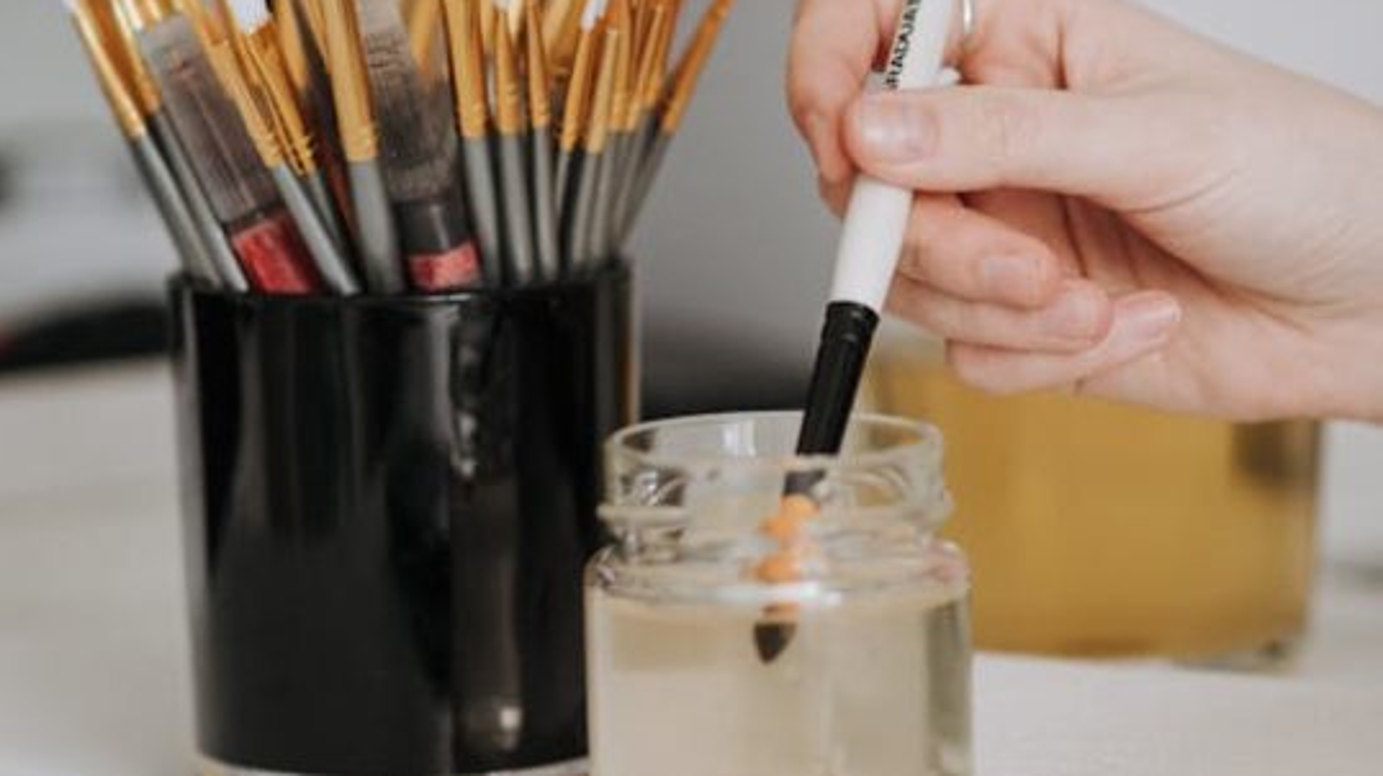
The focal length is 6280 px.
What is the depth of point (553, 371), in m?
1.333
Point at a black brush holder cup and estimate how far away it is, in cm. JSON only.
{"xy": [397, 548], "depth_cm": 131.8}
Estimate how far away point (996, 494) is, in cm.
147.3
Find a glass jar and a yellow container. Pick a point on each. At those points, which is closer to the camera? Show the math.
Glass jar: at (775, 677), depth ≈ 122.7 cm
Yellow container: at (1122, 522), depth ≈ 147.1 cm
Depths: 122.7 < 147.1
Closer: glass jar
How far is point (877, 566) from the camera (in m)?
1.235
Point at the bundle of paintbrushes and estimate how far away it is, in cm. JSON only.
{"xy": [397, 44], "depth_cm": 130.8}
